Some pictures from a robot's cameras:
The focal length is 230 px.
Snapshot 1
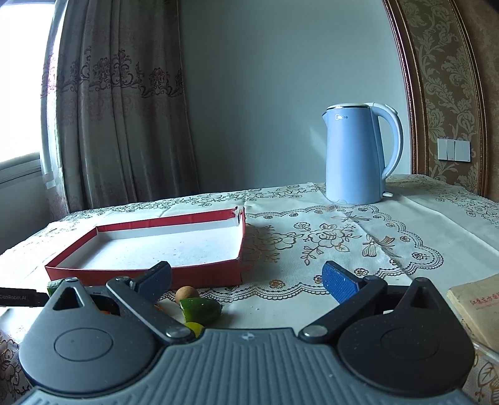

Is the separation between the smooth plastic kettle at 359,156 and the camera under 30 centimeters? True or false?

false

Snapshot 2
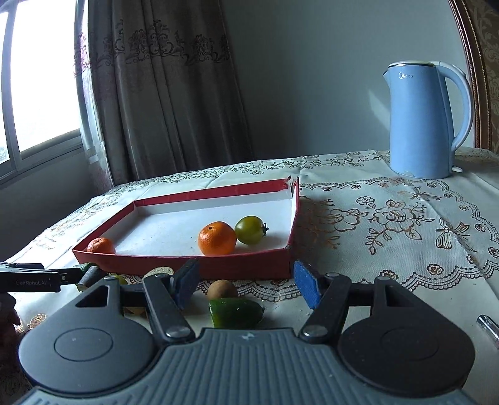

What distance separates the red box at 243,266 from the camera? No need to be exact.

21 centimeters

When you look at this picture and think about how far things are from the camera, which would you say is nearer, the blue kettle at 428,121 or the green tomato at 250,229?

the green tomato

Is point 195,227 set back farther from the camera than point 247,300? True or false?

true

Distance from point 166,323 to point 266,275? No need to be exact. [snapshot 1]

23 centimeters

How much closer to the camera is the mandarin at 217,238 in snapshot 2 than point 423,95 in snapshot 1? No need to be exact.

42 centimeters

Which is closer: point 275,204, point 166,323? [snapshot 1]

point 166,323

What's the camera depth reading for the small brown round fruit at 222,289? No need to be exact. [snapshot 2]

18 centimeters

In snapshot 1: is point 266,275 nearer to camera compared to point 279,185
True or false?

true

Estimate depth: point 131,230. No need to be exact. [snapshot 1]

43 centimeters

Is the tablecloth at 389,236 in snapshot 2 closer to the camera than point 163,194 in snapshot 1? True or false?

true

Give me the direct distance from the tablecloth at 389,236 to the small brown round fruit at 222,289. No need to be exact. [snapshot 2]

19 centimeters

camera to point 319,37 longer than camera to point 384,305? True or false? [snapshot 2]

true

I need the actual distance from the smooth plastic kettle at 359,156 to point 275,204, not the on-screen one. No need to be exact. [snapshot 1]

23 centimeters

